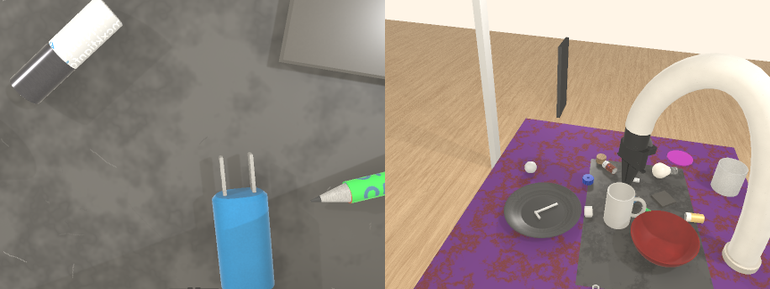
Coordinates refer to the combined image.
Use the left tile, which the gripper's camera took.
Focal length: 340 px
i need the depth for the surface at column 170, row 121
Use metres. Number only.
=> 0.155
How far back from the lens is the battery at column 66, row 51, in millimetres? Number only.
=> 139
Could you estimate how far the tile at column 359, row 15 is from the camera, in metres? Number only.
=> 0.140
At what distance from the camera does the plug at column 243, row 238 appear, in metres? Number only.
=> 0.141
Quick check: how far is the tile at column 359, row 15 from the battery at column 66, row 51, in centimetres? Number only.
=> 11.9
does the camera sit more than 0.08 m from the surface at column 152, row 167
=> yes
